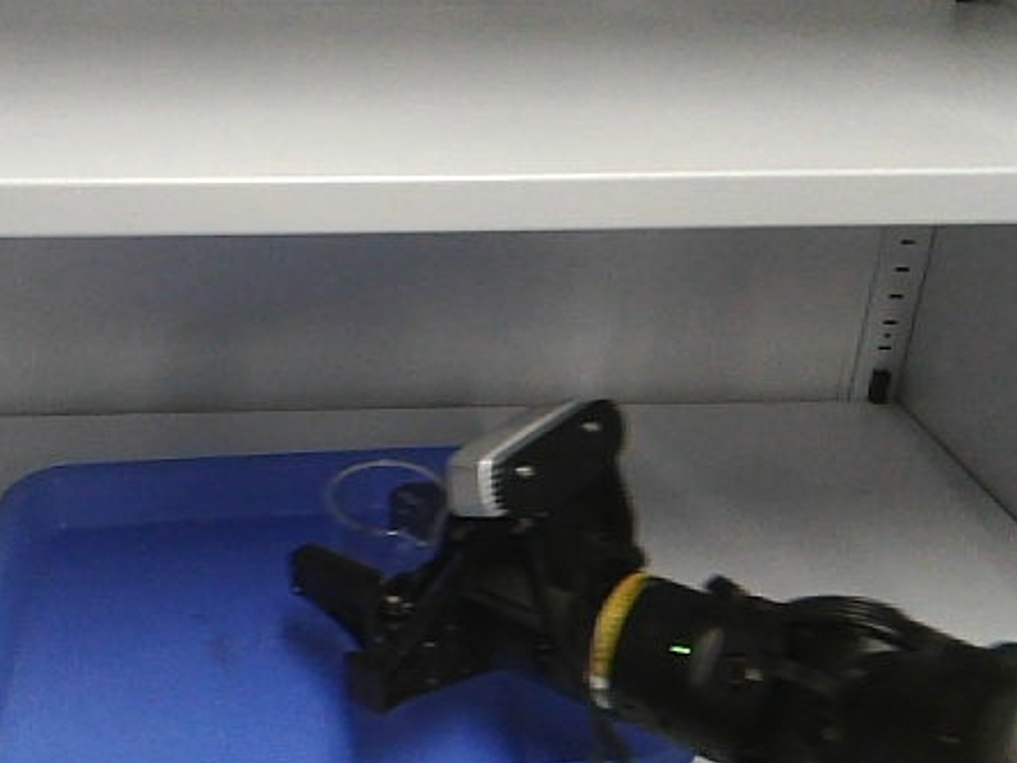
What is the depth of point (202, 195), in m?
0.361
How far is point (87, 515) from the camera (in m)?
0.658
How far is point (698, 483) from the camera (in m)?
0.717
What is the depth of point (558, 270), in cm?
77.3
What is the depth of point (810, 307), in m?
0.797
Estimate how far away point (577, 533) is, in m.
0.413
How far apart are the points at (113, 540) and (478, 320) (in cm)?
29.6
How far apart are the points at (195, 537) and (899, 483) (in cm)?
44.6
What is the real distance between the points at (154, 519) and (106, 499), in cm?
3.0
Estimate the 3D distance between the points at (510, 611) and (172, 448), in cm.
35.9
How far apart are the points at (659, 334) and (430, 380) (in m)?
0.164
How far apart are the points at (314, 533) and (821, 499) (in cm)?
31.9
